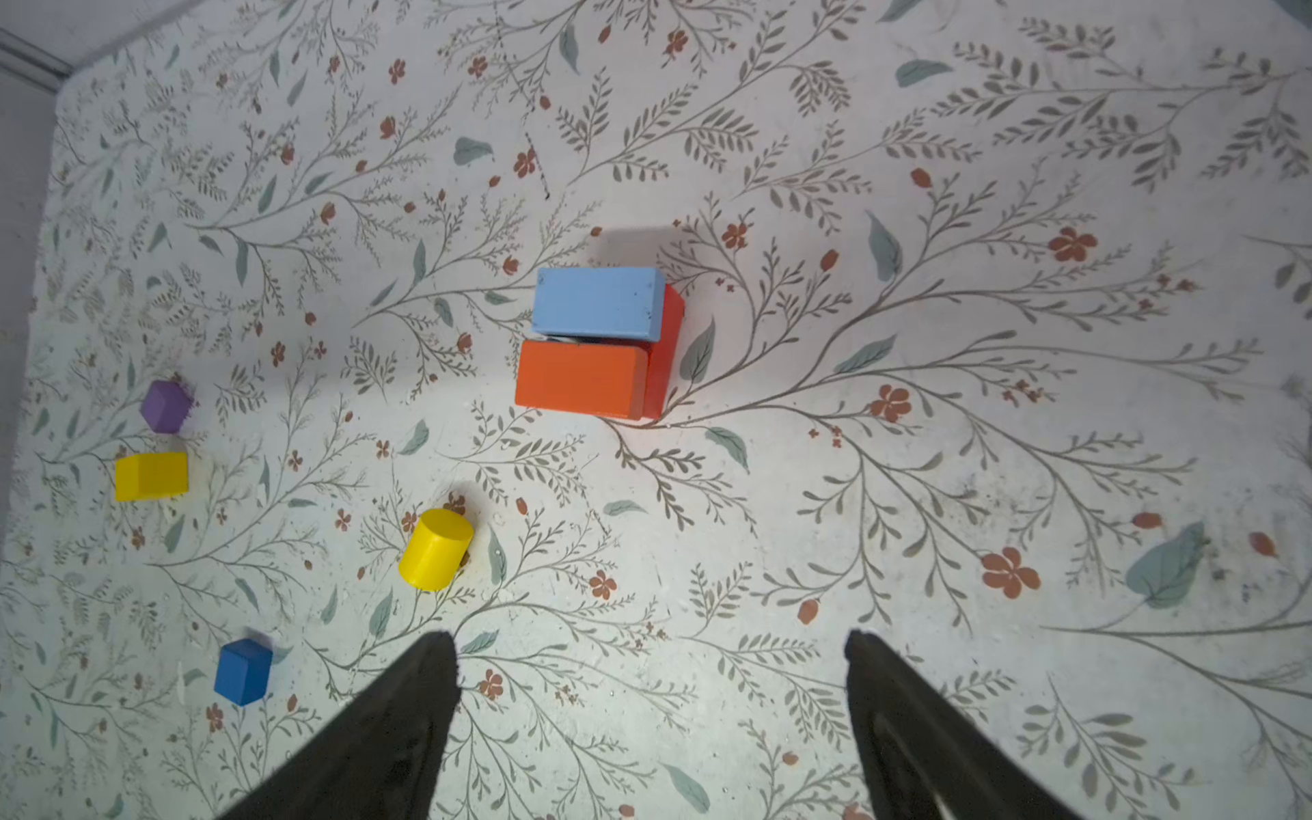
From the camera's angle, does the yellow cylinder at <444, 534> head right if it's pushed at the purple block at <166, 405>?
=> No.
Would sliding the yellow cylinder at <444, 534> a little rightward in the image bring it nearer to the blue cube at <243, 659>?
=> No.
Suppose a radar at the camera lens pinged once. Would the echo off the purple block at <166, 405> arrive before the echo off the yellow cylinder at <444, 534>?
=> No.
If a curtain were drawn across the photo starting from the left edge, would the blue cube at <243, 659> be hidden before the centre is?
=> Yes.
